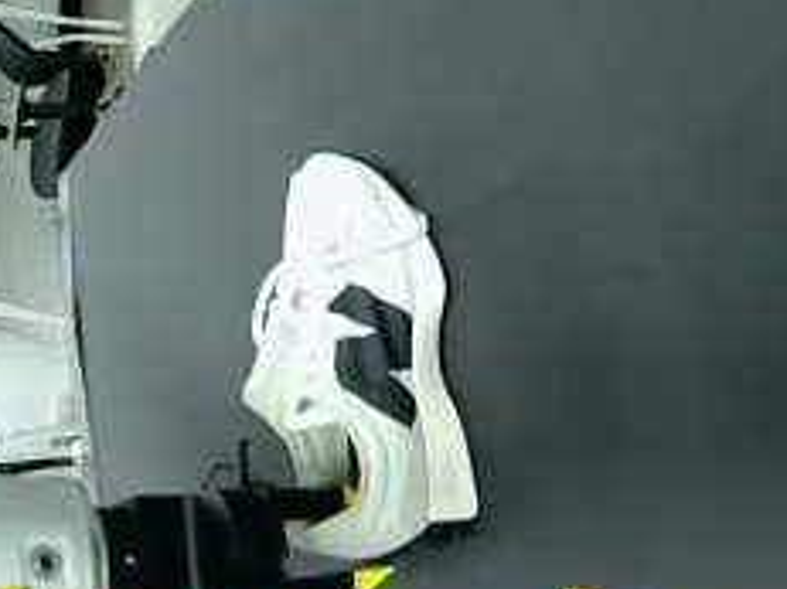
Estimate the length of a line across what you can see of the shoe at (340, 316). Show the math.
Real span ≈ 27.9 cm
Opposite edges: (317, 158), (376, 555)
Span in pixels = √((376 − 317)² + (555 − 158)²) = 401 px
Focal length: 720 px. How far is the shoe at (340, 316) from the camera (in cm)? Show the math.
Depth = focal length × real span ÷ span in pixels = 720 × 27.9 ÷ 401 = 50.1 cm
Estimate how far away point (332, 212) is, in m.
0.490
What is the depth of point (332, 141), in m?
0.582
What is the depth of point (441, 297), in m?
0.475
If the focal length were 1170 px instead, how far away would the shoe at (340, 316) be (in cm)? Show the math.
Depth = focal length × real span ÷ span in pixels = 1170 × 27.9 ÷ 401 = 81.4 cm
